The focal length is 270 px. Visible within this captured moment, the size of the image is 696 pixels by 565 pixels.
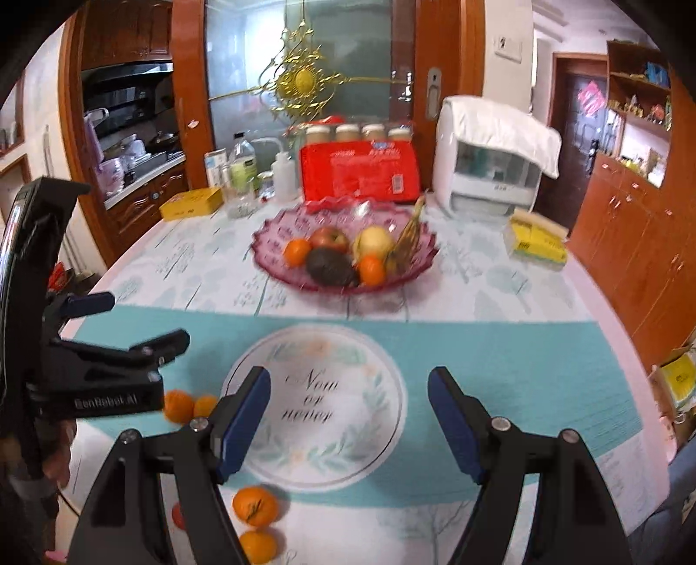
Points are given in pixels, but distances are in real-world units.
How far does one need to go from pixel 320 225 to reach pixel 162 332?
0.330 meters

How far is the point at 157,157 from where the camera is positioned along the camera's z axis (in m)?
1.264

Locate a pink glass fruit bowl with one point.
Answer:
(279,226)

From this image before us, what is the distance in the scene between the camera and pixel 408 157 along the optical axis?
1.839 ft

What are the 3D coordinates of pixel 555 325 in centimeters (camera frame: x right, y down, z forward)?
(33.5, 4.3, 33.4)

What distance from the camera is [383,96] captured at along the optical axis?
0.575 m

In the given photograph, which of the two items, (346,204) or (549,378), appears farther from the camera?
(346,204)

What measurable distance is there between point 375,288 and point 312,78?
648 millimetres

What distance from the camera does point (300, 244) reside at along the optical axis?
0.381 m

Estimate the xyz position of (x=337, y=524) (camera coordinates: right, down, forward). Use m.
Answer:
(-0.010, 0.198, 0.171)

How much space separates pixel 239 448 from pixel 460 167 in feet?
1.982

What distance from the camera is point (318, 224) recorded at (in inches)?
18.69

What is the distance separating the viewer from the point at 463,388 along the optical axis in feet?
0.894

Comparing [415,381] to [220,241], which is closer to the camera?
[415,381]

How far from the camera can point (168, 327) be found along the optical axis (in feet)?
1.104

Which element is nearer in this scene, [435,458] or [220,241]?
[435,458]

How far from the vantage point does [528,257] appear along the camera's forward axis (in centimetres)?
45.4

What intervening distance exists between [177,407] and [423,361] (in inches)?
11.11
